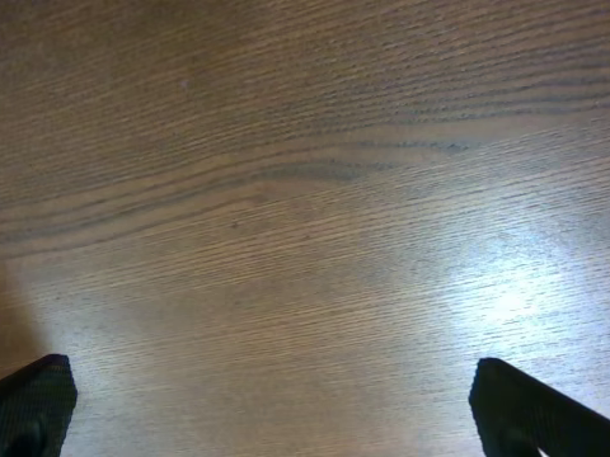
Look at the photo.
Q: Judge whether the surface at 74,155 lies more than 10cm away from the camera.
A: Yes.
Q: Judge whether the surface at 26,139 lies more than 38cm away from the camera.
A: No.
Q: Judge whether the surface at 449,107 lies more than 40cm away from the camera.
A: No.
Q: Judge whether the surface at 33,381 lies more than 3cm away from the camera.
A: Yes.
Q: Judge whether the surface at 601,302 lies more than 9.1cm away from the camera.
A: Yes.
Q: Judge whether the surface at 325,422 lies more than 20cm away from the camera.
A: Yes.
